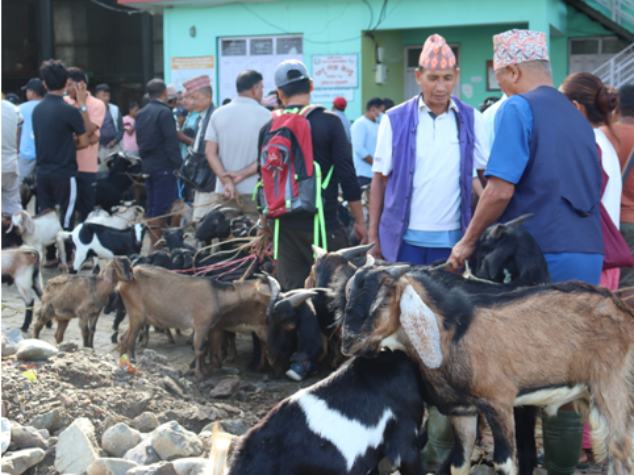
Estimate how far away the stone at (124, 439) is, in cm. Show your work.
Edge pixels: (107, 454), (137, 430)
Real size ≈ 20.4 cm
Size in pixels = √((137 - 107)² + (454 - 430)²) = 38 px
Focal length ≈ 680 px
Depth = focal length × real size / size in pixels = 680 × 20.4 / 38 = 365.1 cm
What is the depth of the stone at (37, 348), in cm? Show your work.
Edge pixels: (16, 351), (58, 350)
Real size ≈ 29.6 cm
Size in pixels = √((58 - 16)² + (351 - 350)²) = 42 px
Depth = focal length × real size / size in pixels = 680 × 29.6 / 42 = 479.2 cm
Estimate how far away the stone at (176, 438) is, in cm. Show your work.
Edge pixels: (151, 444), (202, 444)
Real size ≈ 25.8 cm
Size in pixels = 202 - 151 = 51 px
Depth = focal length × real size / size in pixels = 680 × 25.8 / 51 = 344.0 cm
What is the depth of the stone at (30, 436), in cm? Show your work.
Edge pixels: (11, 435), (50, 436)
Real size ≈ 20.4 cm
Size in pixels = √((50 - 11)² + (436 - 435)²) = 39 px
Depth = focal length × real size / size in pixels = 680 × 20.4 / 39 = 355.7 cm
